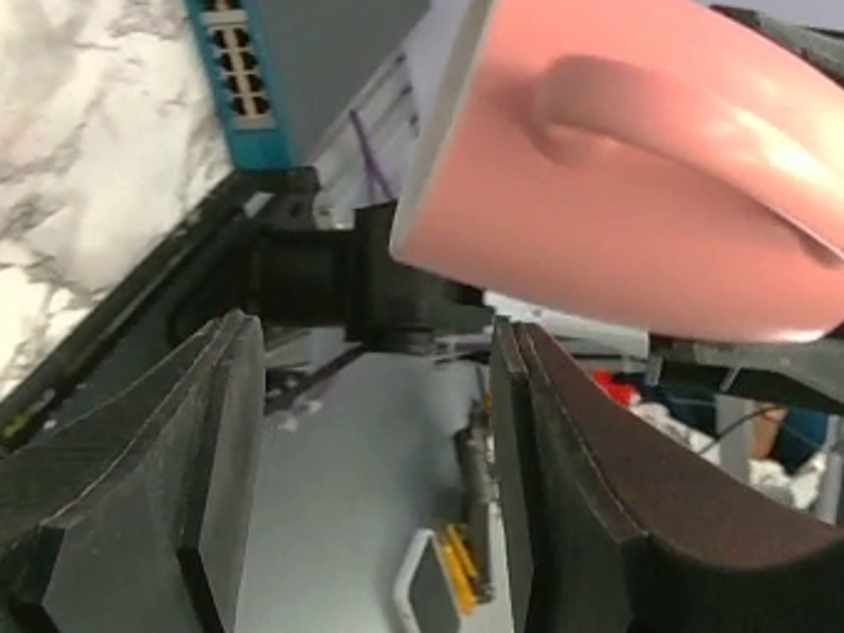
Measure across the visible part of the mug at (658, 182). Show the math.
Real span ≈ 7.2 cm
Opposite edges: (609, 320), (719, 14)
Span in the image = √((719 - 609)² + (320 - 14)²) = 325 px
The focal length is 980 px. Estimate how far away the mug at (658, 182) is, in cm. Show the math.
Distance = focal length × real span / span in the image = 980 × 7.2 / 325 = 21.7 cm
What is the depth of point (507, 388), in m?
0.130
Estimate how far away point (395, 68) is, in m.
0.860
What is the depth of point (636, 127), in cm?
17.0
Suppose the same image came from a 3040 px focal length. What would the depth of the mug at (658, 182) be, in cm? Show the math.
Distance = focal length × real span / span in the image = 3040 × 7.2 / 325 = 67.3 cm
